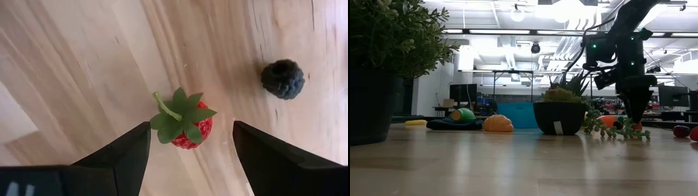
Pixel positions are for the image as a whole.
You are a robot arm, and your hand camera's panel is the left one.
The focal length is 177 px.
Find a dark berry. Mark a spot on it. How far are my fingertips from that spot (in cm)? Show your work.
Where the fingertips would meet: at (194, 128), depth ≈ 10.9 cm
Dark berry: at (281, 79), depth ≈ 10.3 cm
Forward = object depth - fingertip depth = 10.3 - 10.9 = -0.6 cm
Right of the fingertips ≈ 5.1 cm
Down from the fingertips ≈ -3.0 cm
Straight-line distance = sqrt(forward^2 + right^2 + down^2) = sqrt((-0.6)^2 + 5.1^2 + (-3.0)^2) = 5.9 cm
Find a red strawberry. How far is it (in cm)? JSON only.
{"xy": [187, 128], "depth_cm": 11.4}
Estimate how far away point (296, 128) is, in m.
0.138
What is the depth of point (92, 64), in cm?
11.4
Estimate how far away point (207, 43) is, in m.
0.113
